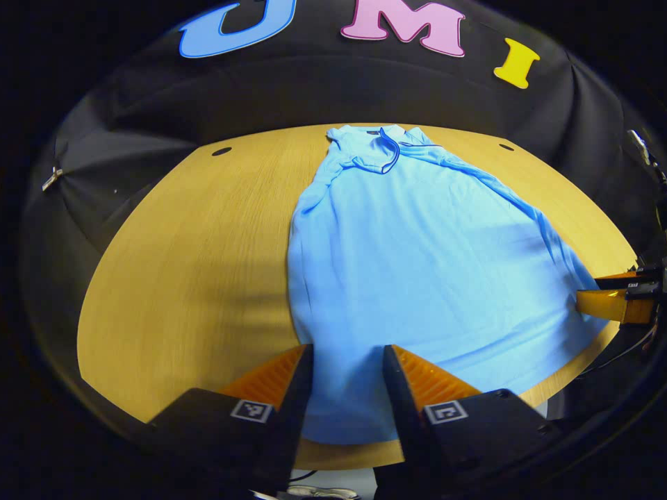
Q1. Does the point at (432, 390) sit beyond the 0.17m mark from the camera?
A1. no

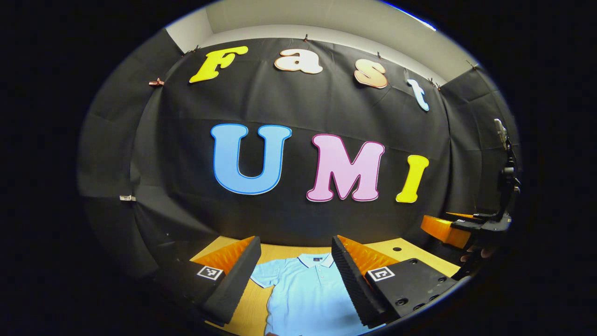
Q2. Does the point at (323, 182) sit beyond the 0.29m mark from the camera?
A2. yes

